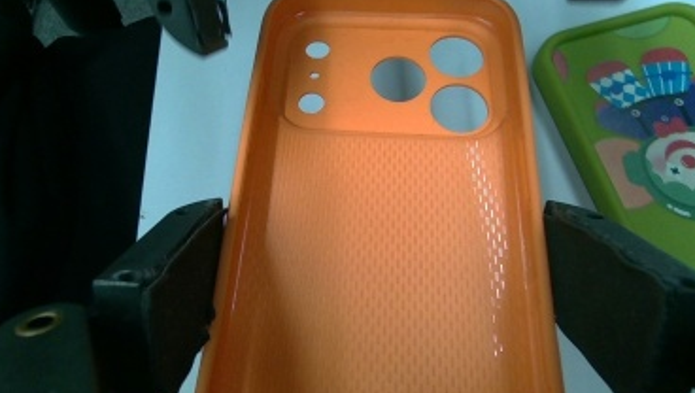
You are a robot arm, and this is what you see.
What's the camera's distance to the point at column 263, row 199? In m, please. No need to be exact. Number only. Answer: 0.09
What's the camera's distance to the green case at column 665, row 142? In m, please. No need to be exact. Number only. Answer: 0.17
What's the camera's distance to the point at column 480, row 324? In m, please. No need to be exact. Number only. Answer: 0.08
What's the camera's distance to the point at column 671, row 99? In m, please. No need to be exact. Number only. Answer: 0.17
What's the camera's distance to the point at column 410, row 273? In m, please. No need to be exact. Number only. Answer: 0.09
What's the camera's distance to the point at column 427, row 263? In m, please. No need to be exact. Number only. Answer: 0.09
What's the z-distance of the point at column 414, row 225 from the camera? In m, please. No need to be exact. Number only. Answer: 0.09
